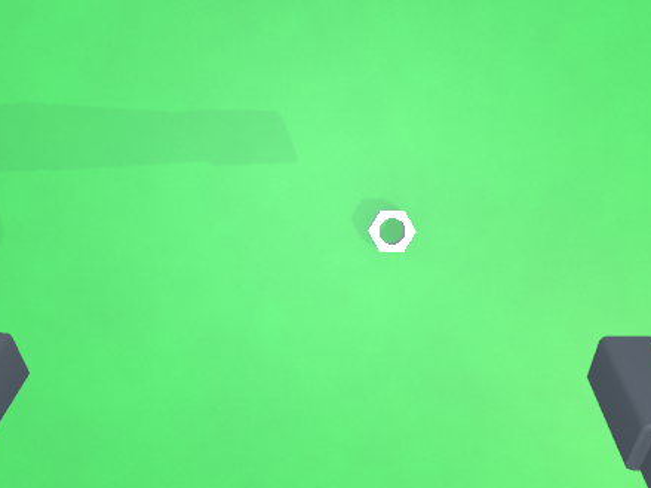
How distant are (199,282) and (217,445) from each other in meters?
0.055

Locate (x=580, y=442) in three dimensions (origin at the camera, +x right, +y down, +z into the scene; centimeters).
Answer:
(8.7, 6.7, 19.0)

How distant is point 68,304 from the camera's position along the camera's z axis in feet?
0.609

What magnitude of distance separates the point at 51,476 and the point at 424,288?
139 mm

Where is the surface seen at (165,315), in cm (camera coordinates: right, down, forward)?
(-5.2, 2.3, 18.6)

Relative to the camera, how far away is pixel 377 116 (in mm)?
180

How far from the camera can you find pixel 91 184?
0.182m

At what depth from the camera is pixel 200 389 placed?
7.42 inches

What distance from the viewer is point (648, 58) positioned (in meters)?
0.178

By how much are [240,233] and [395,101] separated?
0.214 ft

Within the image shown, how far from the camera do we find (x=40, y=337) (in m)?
0.187

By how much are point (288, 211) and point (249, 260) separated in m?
0.020

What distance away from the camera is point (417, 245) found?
0.603 feet

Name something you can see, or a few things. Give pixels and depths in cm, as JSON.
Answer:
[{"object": "nut", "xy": [405, 233], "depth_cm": 17.7}]

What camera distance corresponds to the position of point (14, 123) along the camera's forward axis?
7.08 inches
